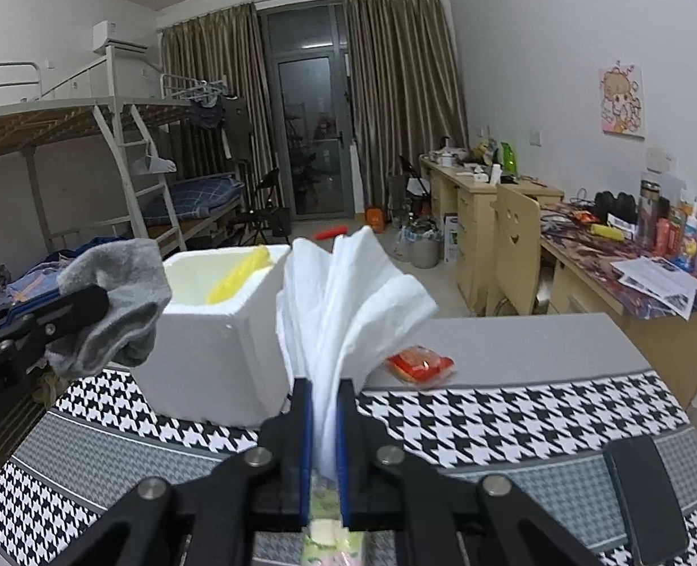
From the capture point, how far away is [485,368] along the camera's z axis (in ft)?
1.424

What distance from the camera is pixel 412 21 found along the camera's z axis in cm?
292.0

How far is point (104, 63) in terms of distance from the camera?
2234mm

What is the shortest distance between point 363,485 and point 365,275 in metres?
0.096

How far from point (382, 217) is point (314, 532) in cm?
352.1

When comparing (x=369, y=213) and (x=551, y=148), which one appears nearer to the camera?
(x=551, y=148)

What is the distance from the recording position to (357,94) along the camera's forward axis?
333.2 centimetres

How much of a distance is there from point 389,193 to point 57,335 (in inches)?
144.95

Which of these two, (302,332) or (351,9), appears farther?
(351,9)

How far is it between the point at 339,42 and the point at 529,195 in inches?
114.33

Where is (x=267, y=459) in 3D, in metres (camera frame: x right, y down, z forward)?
(-0.019, 0.042, 0.074)

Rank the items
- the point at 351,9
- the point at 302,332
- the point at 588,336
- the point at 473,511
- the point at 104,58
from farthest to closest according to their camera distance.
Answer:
the point at 351,9 > the point at 104,58 > the point at 588,336 > the point at 302,332 > the point at 473,511

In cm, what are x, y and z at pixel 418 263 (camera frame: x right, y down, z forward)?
(53.0, -15.0, 262.2)

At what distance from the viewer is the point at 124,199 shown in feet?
9.299

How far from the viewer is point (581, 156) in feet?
4.568

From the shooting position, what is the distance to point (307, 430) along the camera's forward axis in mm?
88

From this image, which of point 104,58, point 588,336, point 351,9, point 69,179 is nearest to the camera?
point 588,336

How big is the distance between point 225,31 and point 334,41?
49.05 inches

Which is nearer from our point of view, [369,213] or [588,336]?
[588,336]

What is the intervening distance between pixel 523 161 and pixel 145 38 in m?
4.121

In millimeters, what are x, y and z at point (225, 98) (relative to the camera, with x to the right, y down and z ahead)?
(-1146, -1788, 2859)

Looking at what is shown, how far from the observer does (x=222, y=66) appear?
3.171 meters

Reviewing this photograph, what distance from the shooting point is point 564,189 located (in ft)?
5.321
